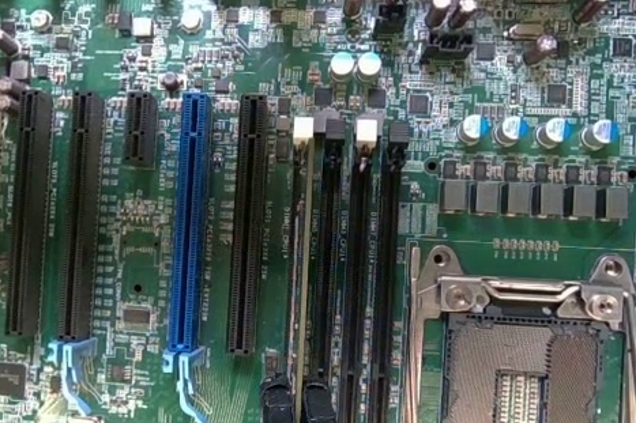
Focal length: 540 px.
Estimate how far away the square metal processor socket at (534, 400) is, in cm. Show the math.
Real span ≈ 4.7 cm
Edges: (445, 394), (587, 404)
Apparent span = √((587 - 445)² + (404 - 394)²) = 142 px
Distance = focal length × real span / apparent span = 540 × 4.7 / 142 = 17.9 cm
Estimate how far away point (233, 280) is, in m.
0.19
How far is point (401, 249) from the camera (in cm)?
18.6
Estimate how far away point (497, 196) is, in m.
0.18
